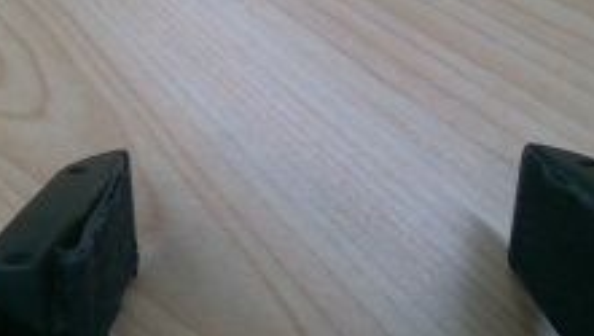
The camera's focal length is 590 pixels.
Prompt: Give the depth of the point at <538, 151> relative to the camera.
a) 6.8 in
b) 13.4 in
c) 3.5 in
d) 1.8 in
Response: c)

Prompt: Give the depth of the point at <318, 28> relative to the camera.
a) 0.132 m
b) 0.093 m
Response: a)

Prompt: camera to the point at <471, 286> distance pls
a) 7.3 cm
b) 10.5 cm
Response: b)

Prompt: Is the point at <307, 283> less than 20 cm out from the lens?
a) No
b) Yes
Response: b)

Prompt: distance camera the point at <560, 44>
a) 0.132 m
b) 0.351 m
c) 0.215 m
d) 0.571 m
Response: a)

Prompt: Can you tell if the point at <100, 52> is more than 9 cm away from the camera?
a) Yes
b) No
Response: a)

